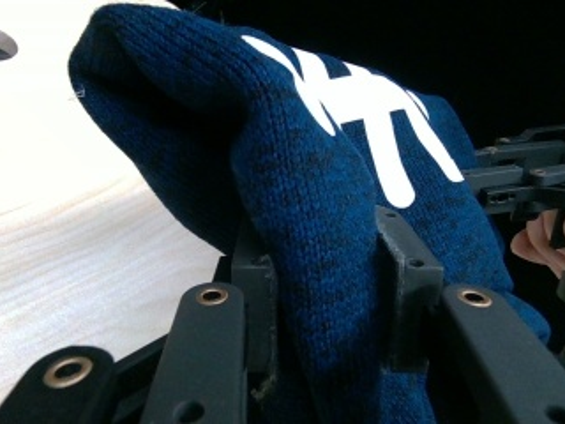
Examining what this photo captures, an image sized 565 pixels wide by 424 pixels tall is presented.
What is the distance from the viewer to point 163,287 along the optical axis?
0.253 m

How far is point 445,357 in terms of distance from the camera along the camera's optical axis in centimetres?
6.7

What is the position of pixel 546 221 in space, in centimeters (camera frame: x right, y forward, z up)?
(15.8, 22.6, -0.6)

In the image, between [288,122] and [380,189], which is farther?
[380,189]

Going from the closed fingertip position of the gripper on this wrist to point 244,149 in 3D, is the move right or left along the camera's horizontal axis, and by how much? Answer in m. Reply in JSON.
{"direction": "left", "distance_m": 0.019}

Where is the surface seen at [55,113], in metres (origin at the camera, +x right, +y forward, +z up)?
(-0.177, 0.300, 0.077)

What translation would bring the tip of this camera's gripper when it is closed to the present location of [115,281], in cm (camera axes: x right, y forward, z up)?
(-11.5, 12.7, -3.6)

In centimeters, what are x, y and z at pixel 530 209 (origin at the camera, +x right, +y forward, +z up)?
(12.9, 19.6, 0.1)

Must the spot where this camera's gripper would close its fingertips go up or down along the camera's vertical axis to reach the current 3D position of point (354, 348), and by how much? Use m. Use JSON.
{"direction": "down", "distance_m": 0.020}

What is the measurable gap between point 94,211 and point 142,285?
64 millimetres

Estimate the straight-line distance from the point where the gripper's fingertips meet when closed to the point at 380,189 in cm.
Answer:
3.3

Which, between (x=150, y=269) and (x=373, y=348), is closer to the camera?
(x=373, y=348)

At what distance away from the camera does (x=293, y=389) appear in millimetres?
82

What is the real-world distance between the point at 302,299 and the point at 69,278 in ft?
0.660

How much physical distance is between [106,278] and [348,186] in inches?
8.04

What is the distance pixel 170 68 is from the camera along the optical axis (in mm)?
85

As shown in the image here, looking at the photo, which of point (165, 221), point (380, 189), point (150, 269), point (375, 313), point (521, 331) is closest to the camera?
point (521, 331)

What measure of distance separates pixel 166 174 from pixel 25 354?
0.530 feet

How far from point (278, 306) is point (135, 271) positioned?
19.6 centimetres

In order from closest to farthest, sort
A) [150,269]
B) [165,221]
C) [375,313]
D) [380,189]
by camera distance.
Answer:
[375,313]
[380,189]
[150,269]
[165,221]

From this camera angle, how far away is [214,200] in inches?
4.03

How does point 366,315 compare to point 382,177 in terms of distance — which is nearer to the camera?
point 366,315

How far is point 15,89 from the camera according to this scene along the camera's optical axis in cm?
29.6

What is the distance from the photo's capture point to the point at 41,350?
0.200 m

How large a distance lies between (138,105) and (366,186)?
6.1 cm

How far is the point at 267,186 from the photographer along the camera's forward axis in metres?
0.078

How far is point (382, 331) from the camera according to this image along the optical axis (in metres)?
0.081
